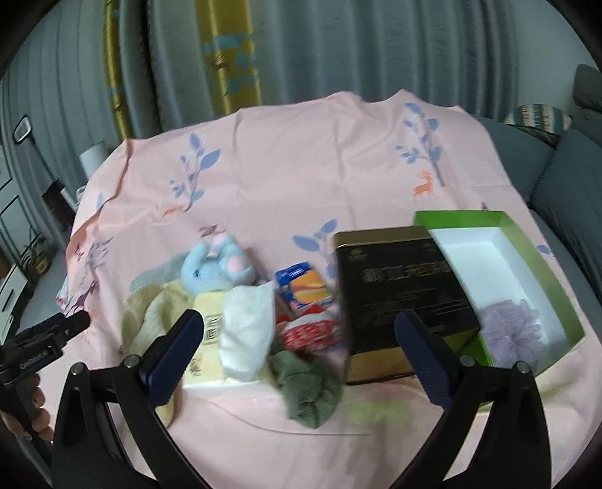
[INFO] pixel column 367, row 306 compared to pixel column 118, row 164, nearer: Pixel column 367, row 306.
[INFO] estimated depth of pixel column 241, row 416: 0.186 m.
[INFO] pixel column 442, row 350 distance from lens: 0.068 m.
